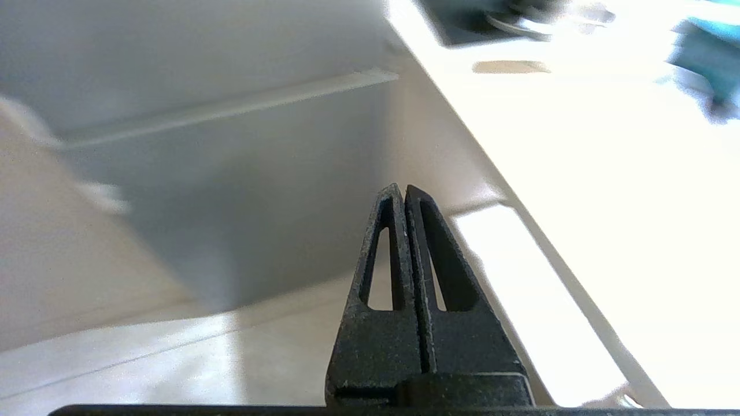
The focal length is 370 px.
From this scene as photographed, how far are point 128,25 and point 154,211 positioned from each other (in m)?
0.411

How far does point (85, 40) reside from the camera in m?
0.523

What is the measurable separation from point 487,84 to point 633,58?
0.231m

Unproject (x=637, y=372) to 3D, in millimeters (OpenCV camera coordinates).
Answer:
(269, 166, 370)

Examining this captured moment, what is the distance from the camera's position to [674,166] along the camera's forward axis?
515 millimetres

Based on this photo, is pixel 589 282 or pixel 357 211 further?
pixel 357 211

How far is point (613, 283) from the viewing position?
41.4 cm

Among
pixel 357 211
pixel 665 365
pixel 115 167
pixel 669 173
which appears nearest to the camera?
pixel 665 365

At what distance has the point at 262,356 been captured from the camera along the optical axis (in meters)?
1.184

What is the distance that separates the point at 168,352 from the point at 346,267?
628 mm

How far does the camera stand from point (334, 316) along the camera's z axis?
124.4 centimetres

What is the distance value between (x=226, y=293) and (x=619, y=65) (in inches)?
44.60

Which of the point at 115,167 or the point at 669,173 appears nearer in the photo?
the point at 669,173

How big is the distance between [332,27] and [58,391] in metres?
1.334

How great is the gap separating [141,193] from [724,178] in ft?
3.205

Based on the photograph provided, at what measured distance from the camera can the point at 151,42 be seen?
0.548 m

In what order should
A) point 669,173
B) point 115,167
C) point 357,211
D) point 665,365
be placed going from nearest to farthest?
point 665,365 → point 669,173 → point 115,167 → point 357,211

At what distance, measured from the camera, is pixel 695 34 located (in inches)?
20.75

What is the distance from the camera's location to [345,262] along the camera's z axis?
1.220 metres

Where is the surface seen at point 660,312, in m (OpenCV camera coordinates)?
(0.310, 0.113, 0.393)

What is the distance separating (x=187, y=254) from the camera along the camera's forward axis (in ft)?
3.151

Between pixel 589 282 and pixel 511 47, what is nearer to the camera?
pixel 589 282

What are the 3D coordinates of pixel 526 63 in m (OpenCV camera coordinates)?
(0.278, -0.253, 0.657)
